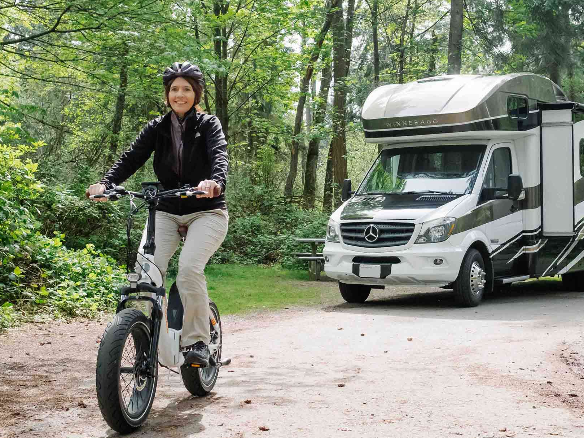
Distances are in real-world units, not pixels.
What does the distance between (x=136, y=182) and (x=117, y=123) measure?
333cm

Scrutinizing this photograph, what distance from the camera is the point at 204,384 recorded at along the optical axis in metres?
5.90

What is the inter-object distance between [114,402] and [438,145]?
8.64 meters

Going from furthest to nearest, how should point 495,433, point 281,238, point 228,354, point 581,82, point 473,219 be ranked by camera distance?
1. point 581,82
2. point 281,238
3. point 473,219
4. point 228,354
5. point 495,433

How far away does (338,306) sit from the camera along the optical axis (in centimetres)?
1208

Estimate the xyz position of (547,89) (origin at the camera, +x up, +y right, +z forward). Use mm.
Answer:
(2071, 4081, 13192)

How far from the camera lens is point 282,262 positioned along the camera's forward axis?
17.8 meters

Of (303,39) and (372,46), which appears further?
(372,46)

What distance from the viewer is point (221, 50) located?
2046 cm

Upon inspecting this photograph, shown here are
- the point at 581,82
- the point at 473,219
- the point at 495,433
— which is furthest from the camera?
the point at 581,82

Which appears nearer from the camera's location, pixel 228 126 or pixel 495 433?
pixel 495 433

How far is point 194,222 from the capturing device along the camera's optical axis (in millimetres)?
5438

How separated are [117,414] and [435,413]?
2000 millimetres

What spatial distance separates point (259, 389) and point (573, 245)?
8.71 metres

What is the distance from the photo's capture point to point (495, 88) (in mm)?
11951

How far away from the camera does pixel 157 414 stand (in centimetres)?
544

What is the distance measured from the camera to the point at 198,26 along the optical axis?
17.6 m

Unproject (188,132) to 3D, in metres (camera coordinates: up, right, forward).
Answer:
(0.56, -0.66, 5.52)

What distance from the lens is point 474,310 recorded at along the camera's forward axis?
11279 mm

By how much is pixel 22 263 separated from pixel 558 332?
645 cm

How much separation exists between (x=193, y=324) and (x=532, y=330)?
4979 millimetres

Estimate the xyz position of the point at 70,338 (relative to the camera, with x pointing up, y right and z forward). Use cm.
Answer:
(-124, -229, 894)
